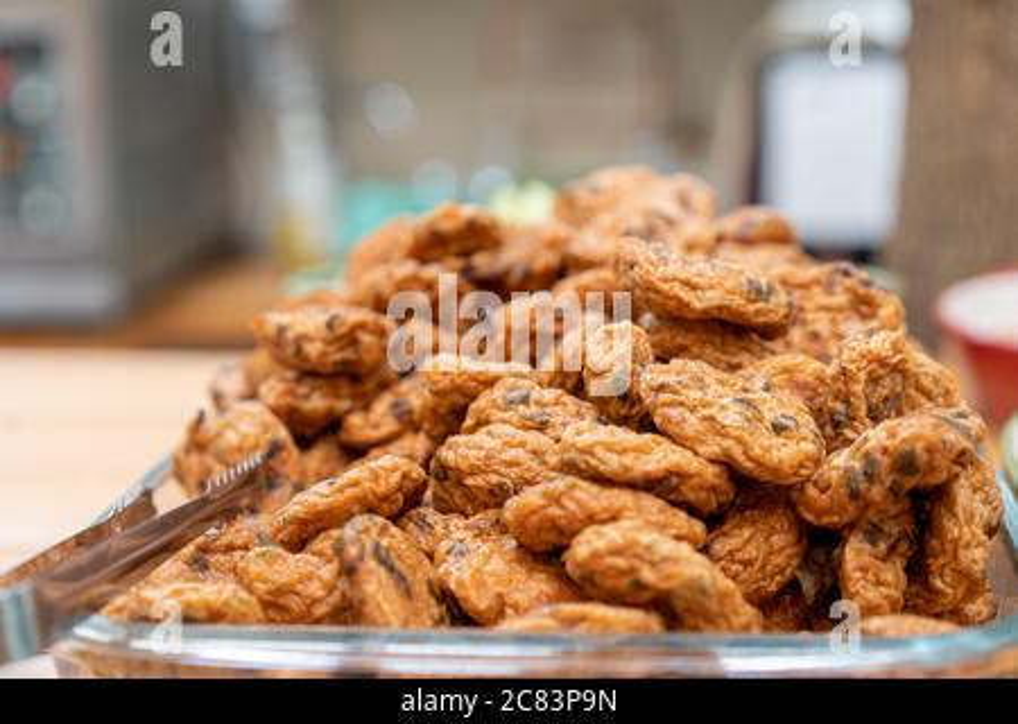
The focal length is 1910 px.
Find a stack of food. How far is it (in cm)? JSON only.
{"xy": [596, 453], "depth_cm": 54.4}
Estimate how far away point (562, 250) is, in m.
0.721
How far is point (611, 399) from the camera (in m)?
0.586
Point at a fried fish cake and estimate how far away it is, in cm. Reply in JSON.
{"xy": [584, 510], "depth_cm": 53.3}
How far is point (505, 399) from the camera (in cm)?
59.4
